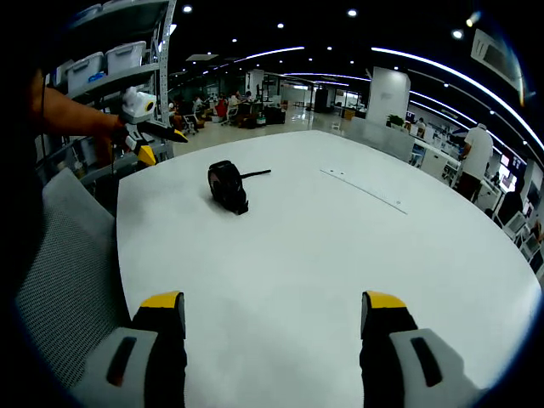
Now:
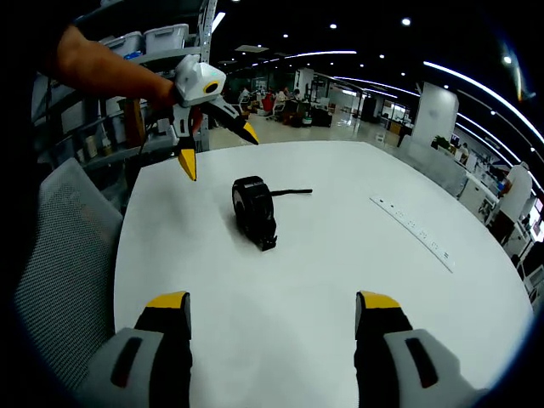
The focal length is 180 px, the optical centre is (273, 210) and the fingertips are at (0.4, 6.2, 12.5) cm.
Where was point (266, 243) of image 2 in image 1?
[240, 208]
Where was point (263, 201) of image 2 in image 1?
[234, 176]
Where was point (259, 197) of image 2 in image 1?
[231, 174]
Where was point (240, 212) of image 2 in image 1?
[217, 189]
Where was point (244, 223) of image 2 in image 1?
[221, 195]
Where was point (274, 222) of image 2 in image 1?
[244, 191]
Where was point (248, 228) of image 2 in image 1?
[225, 198]
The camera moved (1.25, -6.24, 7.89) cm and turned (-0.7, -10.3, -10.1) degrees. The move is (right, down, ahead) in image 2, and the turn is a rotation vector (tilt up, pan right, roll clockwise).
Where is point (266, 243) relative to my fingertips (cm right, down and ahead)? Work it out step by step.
Same point in image 1: (240, 208)
Lens distortion: small
Without the rotation = (240, 208) rotated by (0.7, 10.3, 10.1) degrees = (274, 203)
Shift in y = 203 - 243 = -40 px
Pixels from centre = 203 - 210 = -7 px
Depth = (focal length * move down - pixels from centre * move ahead) / shift = (180 * (-6.24) - (-7) * 7.89) / (-40) = (-1123.2 - (-55.23)) / (-40) = -1067.97 / (-40) = 26.7 cm
Right of the camera = (x - centre x) * depth / focal length = (266 - 273) * 26.7 / 180 = -1.0 cm
Down from the camera = (y - centre y) * depth / focal length = (243 - 210) * 26.7 / 180 = 4.9 cm
From the fingertips = (right, down, depth) - fingertips = (-1.0, 4.9, 26.7) - (0.4, 6.2, 12.5) = (-1.4, -1.3, 14.2) cm
Between the fingers? no
